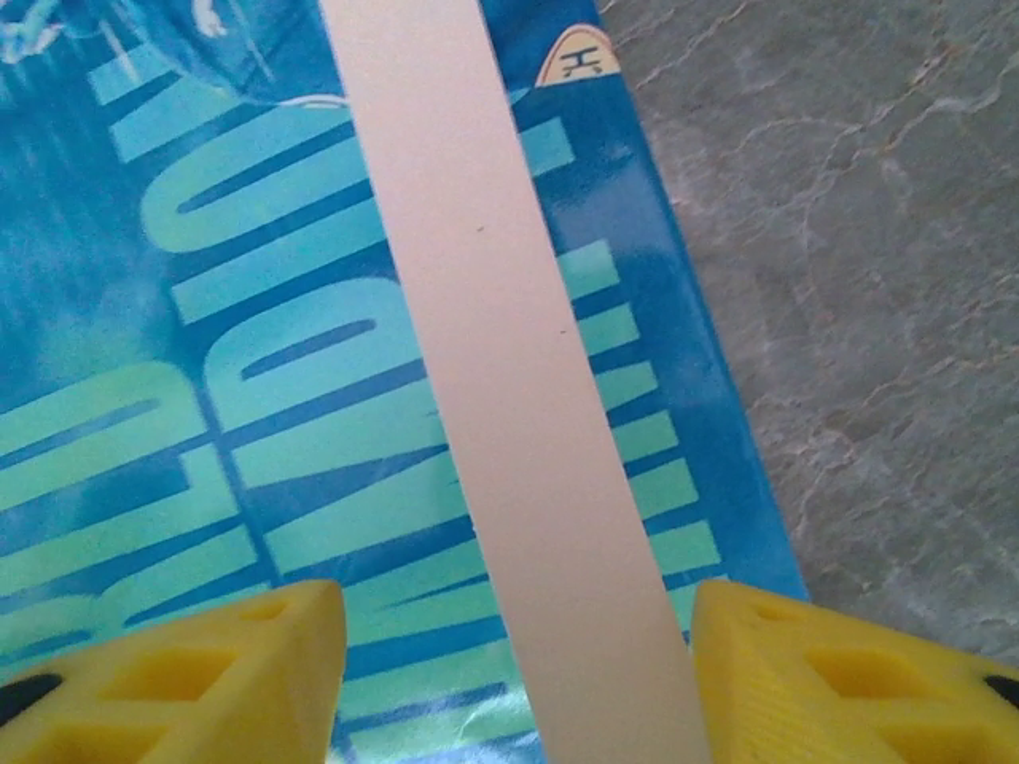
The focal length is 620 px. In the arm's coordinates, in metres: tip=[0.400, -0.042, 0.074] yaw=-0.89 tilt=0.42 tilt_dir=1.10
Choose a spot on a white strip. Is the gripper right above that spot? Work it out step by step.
White strip: at (585, 608)
Where the gripper would land: (522, 601)
Error right in the picture ≈ 0.010 m
Error up in the picture ≈ 0.000 m
Picture right, in the arm's axes = (cos(yaw), sin(yaw)) = (cos(-0.89), sin(-0.89)) = (0.629, -0.777)
Picture up, in the arm's axes = (-sin(yaw), cos(yaw)) = (0.777, 0.629)
Move = error right · picture right + error up · picture up = 0.010 · (0.629, -0.777) + 0.000 · (0.777, 0.629) = (0.006, -0.008) m
Goal = tip + move = (0.400, -0.042) + (0.006, -0.008) = (0.406, -0.050) m
Length of the move = √(0.006² + (-0.008)²) = 0.010 m
Lined up (within 0.02 m)? 0.010 < 0.02, so yes
